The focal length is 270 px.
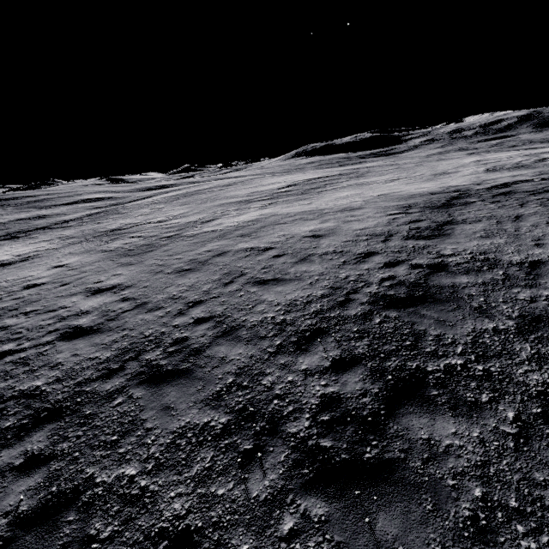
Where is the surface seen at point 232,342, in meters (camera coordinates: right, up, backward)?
(-1.02, -1.64, -6.61)

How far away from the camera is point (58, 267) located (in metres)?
16.1

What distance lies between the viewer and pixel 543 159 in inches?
831

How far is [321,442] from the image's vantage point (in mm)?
4246

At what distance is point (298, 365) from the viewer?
18.4 ft

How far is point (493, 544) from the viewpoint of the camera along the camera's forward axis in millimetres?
3004

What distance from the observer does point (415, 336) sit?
5.68 metres

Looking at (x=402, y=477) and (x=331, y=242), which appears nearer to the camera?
(x=402, y=477)

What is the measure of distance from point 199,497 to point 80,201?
3168 inches

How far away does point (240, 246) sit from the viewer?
41.1 feet

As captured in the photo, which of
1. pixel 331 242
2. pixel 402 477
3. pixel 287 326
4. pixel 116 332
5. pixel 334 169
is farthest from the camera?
pixel 334 169

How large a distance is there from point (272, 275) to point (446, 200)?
10.2 meters

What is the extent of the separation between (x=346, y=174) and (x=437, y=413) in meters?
32.9

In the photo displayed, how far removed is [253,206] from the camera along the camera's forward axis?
21812mm

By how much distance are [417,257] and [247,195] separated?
78.5ft

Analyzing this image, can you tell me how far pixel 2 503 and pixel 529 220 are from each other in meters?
15.0

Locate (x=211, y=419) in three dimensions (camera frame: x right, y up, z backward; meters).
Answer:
(-1.13, -2.60, -4.94)

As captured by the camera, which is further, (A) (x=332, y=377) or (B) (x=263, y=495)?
(A) (x=332, y=377)

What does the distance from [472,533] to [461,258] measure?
6.55 metres

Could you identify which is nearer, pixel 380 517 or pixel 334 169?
pixel 380 517

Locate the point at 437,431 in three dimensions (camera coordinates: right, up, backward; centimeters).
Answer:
(242, -232, -407)

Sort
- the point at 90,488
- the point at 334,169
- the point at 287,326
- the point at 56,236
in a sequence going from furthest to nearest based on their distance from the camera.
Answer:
the point at 334,169 → the point at 56,236 → the point at 287,326 → the point at 90,488

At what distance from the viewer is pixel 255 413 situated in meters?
4.89
